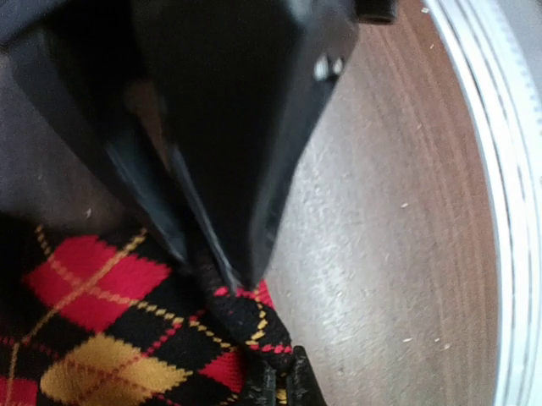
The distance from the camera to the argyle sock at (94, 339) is 78 mm.
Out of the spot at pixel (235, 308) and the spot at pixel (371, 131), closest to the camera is the spot at pixel (235, 308).
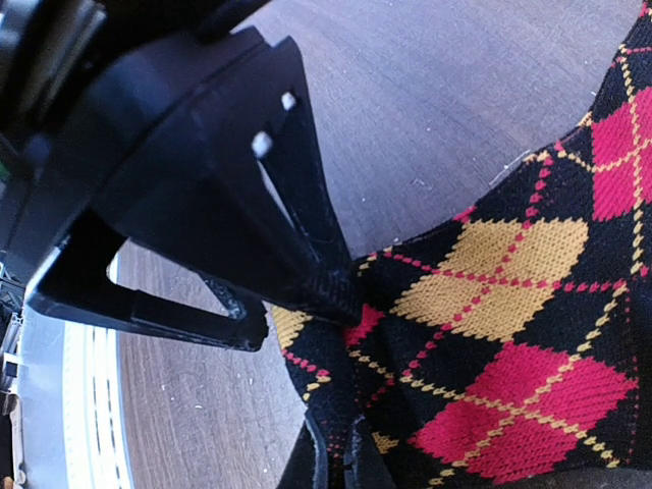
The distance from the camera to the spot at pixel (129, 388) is 174 mm.
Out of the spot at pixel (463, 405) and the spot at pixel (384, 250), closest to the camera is the spot at pixel (463, 405).
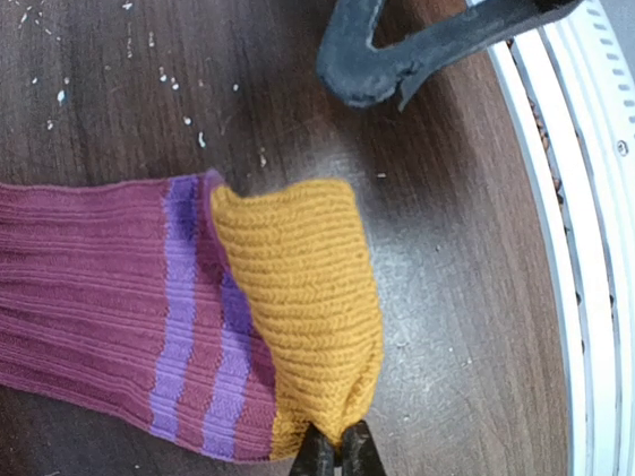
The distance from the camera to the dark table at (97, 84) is 119 mm.
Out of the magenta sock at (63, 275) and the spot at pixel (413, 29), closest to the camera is the magenta sock at (63, 275).
